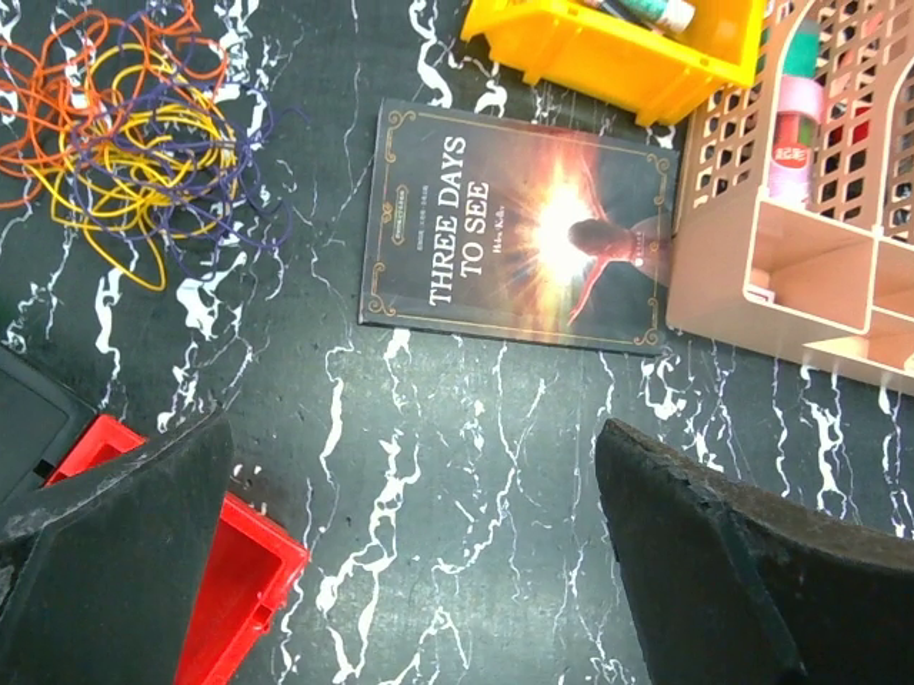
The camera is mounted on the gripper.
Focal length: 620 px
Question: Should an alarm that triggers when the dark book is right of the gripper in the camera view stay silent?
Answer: No

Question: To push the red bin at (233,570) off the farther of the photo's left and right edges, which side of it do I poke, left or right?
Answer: Left

